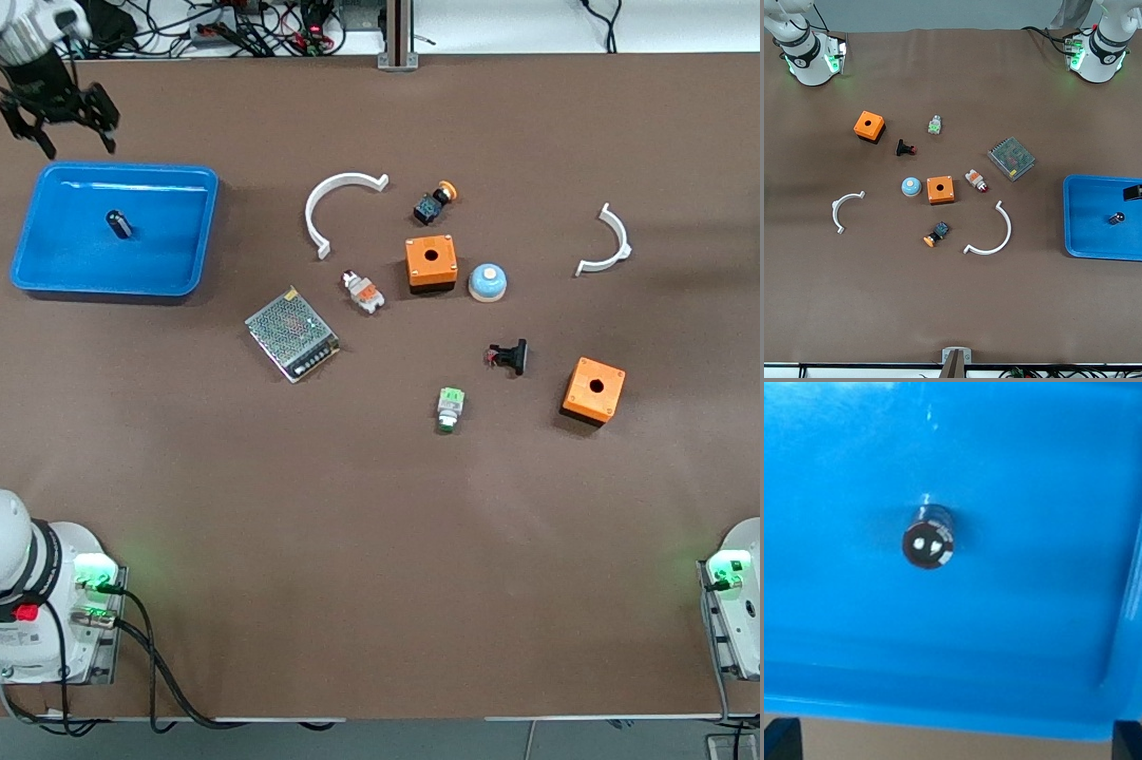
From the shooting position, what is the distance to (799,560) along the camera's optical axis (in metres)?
0.364

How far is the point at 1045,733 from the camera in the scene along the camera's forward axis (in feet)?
1.222

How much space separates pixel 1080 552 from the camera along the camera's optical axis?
35.7cm

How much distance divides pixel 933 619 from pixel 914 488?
9.4cm

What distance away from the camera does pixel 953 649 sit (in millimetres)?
383

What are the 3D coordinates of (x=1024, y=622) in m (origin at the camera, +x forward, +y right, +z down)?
(0.375, 0.051, 0.036)

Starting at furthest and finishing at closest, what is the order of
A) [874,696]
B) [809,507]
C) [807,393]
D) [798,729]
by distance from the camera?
[874,696] > [809,507] > [807,393] > [798,729]

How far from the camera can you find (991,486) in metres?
0.343

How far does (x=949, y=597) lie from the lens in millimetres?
370

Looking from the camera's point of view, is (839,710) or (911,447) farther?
(839,710)

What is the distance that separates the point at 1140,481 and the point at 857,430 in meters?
0.186

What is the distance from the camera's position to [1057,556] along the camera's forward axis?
14.10 inches

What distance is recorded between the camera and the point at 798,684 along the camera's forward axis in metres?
0.377

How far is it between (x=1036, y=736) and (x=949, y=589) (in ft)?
0.397

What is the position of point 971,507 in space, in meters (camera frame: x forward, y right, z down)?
(0.348, 0.012, -0.042)

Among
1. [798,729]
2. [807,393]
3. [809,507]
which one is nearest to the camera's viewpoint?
[798,729]

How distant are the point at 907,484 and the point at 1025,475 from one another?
77 mm

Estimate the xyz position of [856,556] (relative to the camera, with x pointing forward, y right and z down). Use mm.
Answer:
(362, -65, -10)

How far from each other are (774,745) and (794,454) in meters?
0.239

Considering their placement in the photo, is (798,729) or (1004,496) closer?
(798,729)

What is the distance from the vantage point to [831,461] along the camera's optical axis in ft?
1.117

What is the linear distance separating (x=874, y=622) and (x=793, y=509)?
0.095 m

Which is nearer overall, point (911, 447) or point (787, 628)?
point (911, 447)
